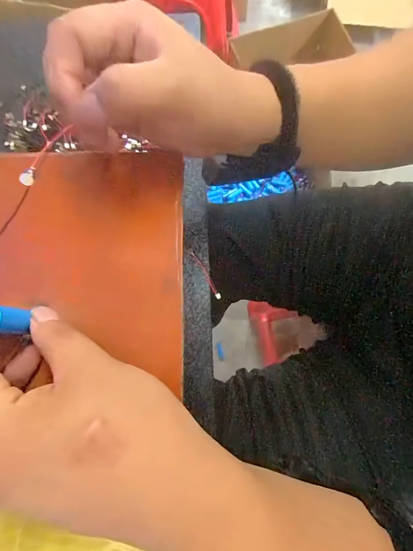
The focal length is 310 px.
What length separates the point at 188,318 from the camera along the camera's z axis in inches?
12.34

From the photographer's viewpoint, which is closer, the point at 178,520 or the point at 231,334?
the point at 178,520

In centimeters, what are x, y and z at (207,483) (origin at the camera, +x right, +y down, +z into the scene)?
(0.0, 9.0, 13.6)

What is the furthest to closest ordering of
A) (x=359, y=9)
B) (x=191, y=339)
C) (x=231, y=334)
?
(x=359, y=9) > (x=231, y=334) > (x=191, y=339)

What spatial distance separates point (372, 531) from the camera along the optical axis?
0.168 metres

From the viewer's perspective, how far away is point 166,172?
218 mm

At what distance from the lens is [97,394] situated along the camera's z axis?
14.0cm

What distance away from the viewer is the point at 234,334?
3.201 feet

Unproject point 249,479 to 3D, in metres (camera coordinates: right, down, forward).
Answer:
(0.020, 0.096, 0.148)

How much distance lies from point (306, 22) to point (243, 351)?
3.239 feet

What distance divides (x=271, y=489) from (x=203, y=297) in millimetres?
189

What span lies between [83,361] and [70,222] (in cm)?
10.0

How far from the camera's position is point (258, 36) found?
915 mm

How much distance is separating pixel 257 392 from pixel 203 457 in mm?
304

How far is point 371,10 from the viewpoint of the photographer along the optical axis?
1.126 metres

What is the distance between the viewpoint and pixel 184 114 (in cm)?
16.3

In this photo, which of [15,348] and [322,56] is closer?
[15,348]

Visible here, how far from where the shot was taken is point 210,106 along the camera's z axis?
0.173 metres

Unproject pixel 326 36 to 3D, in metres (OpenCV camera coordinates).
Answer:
(0.361, -0.724, 0.949)

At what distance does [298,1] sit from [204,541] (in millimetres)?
1544

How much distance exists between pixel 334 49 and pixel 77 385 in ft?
4.031

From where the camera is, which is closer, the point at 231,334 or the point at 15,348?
the point at 15,348

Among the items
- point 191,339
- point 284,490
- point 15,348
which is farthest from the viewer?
point 191,339
